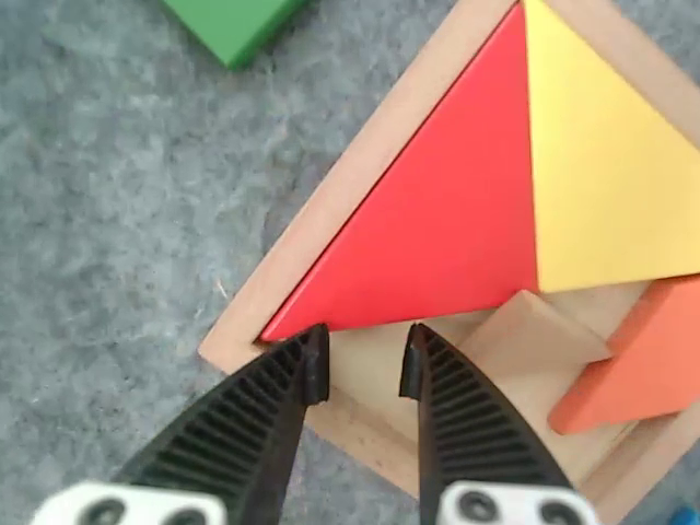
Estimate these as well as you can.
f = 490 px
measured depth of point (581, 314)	14 centimetres.
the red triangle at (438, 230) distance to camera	13 centimetres.
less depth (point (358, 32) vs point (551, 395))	Point (358, 32).
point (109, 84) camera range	12 centimetres.
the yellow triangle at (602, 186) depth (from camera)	13 centimetres.
